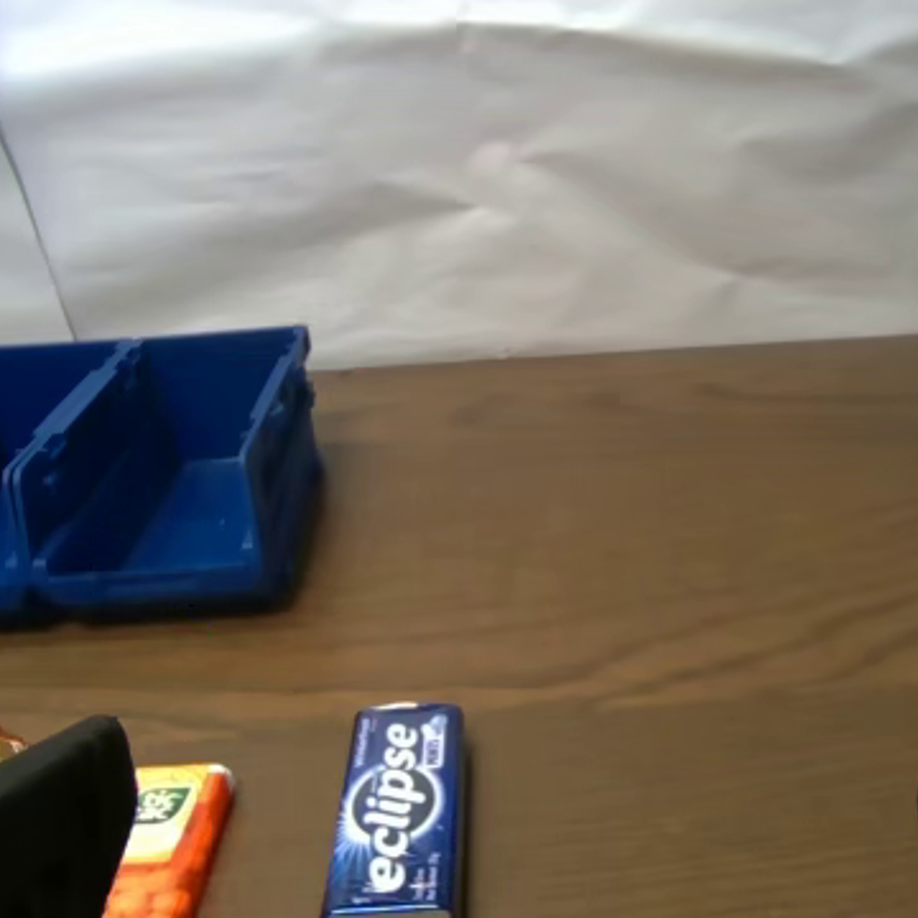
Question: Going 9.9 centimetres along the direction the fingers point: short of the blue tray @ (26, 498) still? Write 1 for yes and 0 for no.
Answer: 1

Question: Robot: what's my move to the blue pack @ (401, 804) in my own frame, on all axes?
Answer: Left by 4.4 centimetres, down by 14.4 centimetres, forward by 10.7 centimetres

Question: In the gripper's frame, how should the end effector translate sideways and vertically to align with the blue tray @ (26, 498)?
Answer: Left by 21.8 centimetres, down by 10.4 centimetres

